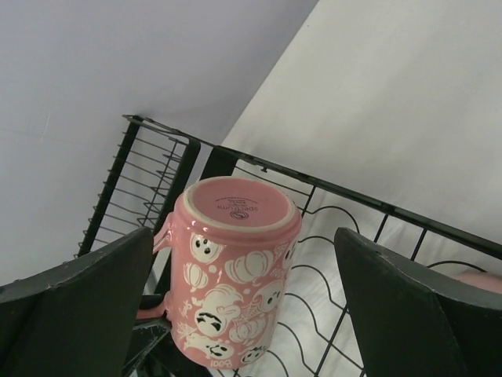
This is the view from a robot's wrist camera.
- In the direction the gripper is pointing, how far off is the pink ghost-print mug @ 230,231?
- 1.4 cm
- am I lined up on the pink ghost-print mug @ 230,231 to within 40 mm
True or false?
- true
